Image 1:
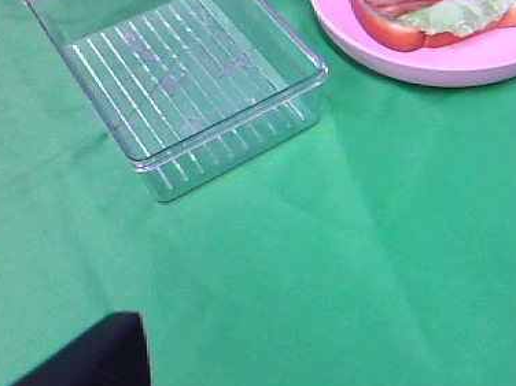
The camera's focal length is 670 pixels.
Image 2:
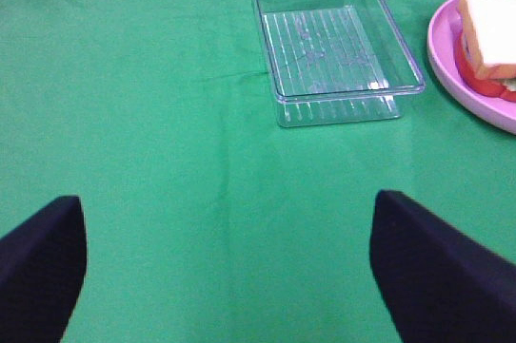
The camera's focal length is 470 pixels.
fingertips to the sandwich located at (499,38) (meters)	0.425
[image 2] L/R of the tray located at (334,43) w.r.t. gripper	right
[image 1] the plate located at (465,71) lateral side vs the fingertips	right
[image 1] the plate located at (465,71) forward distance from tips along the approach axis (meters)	0.345
